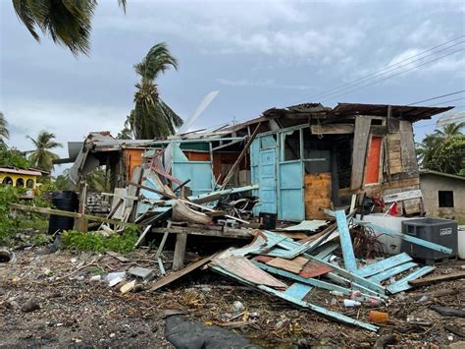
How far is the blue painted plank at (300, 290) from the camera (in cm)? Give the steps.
Edge pixels: (284, 291), (312, 286)
Real size ≈ 35.5 cm
Size in the image = √((312 - 284)² + (291 - 286)²) = 28 px
Focal length ≈ 390 px
Distance from the camera = focal length · real size / size in the image = 390 · 35.5 / 28 = 494.5 cm
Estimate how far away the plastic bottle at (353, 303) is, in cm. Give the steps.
Edge pixels: (343, 302), (361, 304)
Real size ≈ 22.0 cm
Size in the image = √((361 - 343)² + (304 - 302)²) = 18 px
Distance from the camera = focal length · real size / size in the image = 390 · 22.0 / 18 = 476.7 cm
